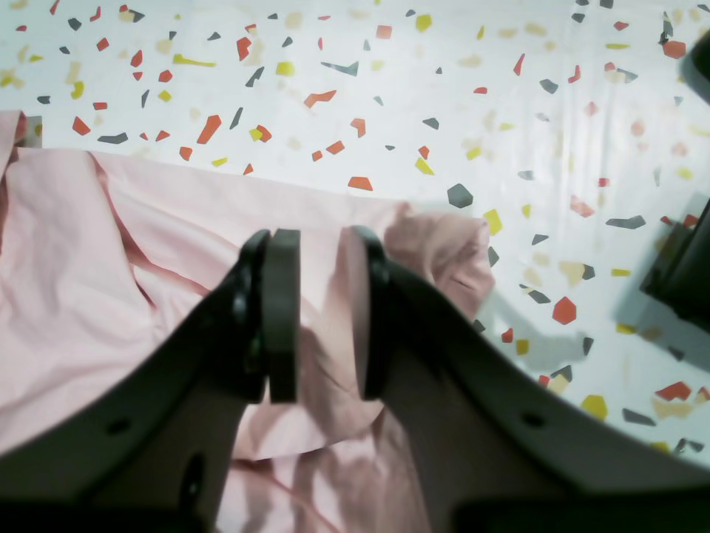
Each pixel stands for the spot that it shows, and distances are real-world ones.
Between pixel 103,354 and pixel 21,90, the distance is 176mm.
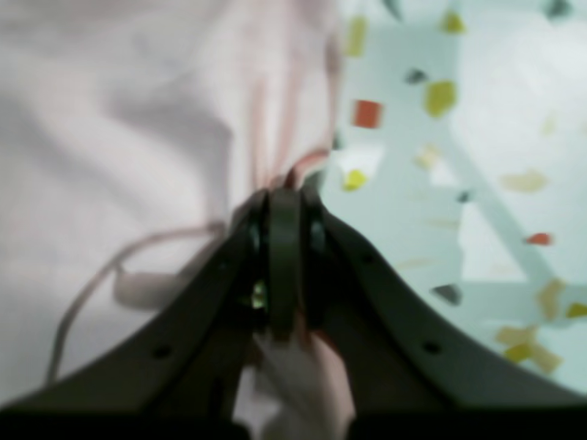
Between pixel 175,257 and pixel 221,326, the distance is 62mm.
